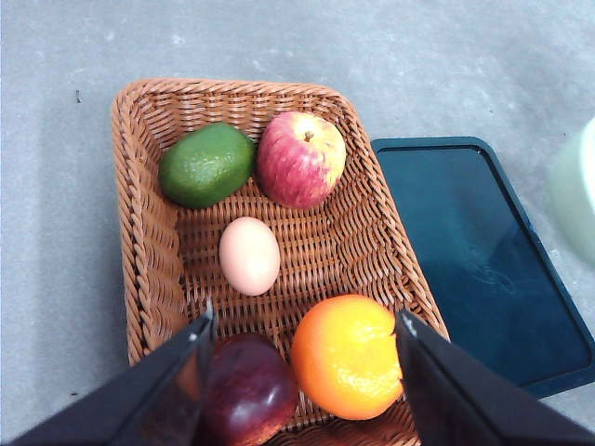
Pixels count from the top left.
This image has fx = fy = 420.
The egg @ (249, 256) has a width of 0.04 m.
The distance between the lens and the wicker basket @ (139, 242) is 0.26 m.
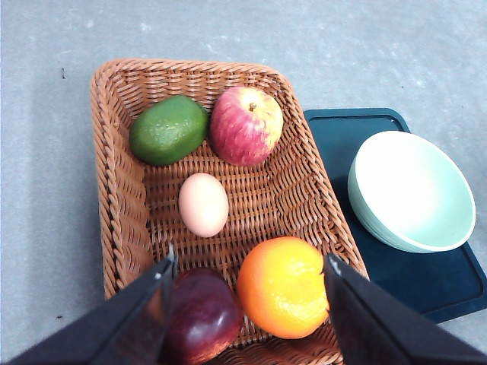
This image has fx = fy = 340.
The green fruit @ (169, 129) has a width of 0.05 m.
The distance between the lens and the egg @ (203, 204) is 0.30 m.
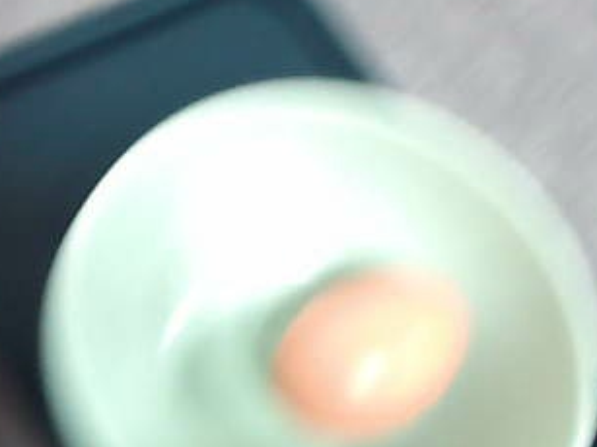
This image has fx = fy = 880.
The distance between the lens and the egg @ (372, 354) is 0.26 m.
